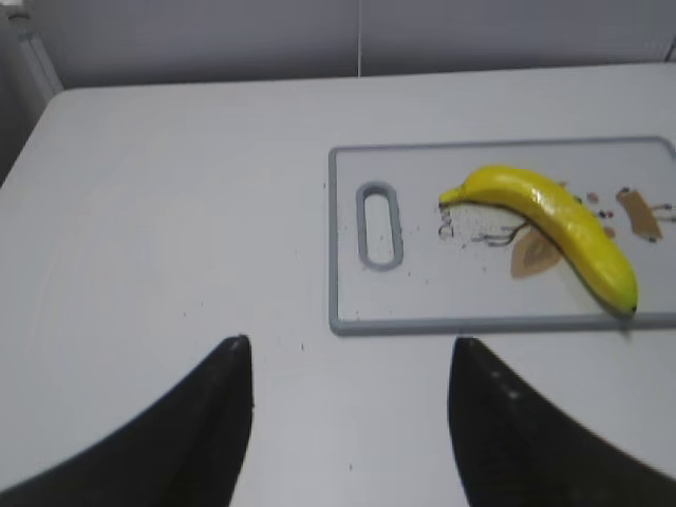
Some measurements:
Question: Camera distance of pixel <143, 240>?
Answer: Looks like 49.6 centimeters.

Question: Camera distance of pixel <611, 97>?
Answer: Looks like 61.8 centimeters.

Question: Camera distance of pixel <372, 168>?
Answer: Looks like 54.6 centimeters.

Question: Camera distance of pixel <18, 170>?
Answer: Looks like 56.7 centimeters.

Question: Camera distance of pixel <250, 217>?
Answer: Looks like 51.1 centimeters.

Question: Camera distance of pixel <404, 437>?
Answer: Looks like 36.8 centimeters.

